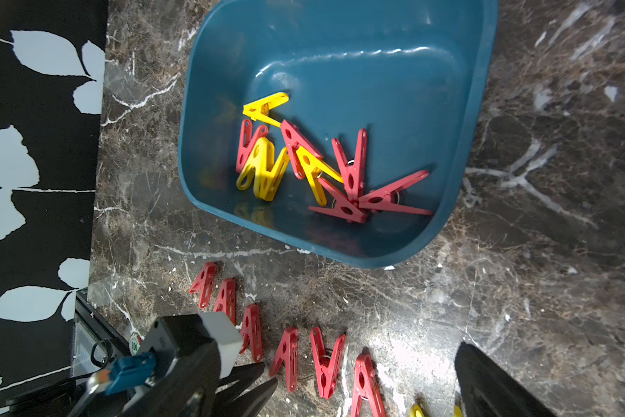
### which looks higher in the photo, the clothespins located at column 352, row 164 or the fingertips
the clothespins located at column 352, row 164

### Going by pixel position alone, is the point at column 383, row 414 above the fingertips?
no

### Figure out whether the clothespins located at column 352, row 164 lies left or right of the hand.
right

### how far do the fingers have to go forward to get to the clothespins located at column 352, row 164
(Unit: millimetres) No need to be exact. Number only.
143

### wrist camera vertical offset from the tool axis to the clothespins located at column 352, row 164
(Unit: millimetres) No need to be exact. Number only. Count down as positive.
-33

